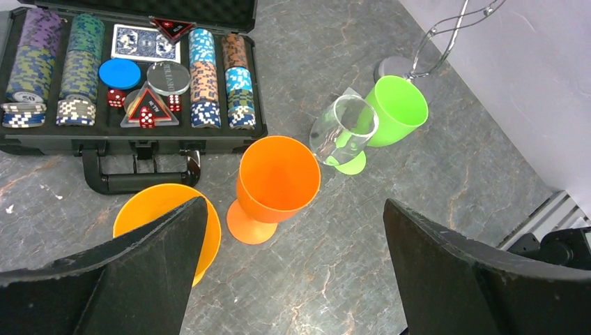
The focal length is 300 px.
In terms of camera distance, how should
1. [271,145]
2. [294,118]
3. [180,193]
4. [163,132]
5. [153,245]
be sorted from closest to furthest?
[153,245]
[180,193]
[271,145]
[163,132]
[294,118]

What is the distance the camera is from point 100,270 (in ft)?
0.226

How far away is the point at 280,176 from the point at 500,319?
31.1 cm

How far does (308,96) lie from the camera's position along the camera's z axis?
1.896 feet

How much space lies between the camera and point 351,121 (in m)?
0.381

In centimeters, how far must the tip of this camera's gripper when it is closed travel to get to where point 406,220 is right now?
5.4

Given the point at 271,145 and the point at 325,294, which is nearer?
the point at 271,145

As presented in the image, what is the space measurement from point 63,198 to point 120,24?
263mm

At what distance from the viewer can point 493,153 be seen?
2.251 feet

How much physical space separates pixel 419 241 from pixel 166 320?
9.2 centimetres

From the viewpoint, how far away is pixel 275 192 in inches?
15.07

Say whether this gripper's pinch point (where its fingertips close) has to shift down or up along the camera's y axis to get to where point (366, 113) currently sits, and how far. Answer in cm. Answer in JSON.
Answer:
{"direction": "up", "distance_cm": 8.6}

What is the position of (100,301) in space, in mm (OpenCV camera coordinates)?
(-46, 30, 68)

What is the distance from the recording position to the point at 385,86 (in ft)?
1.404

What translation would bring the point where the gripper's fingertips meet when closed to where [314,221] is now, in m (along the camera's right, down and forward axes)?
(0.024, 0.064, 0.323)

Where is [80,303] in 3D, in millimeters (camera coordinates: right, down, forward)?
(-46, 28, 62)

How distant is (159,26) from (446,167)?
1.900 ft

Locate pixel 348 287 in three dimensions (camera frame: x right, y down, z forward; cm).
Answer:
(7.2, 17.5, 44.4)

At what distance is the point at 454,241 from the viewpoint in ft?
0.303

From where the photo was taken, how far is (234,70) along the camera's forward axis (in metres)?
0.463

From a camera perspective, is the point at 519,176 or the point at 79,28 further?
the point at 519,176

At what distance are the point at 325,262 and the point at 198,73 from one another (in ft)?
1.097

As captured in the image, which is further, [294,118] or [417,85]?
[417,85]

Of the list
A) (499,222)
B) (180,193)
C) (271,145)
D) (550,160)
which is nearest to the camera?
(180,193)

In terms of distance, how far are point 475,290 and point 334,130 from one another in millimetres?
279

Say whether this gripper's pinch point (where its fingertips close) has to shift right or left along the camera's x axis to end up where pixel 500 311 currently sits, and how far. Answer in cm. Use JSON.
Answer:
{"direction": "right", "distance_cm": 4.5}

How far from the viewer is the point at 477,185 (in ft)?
2.046
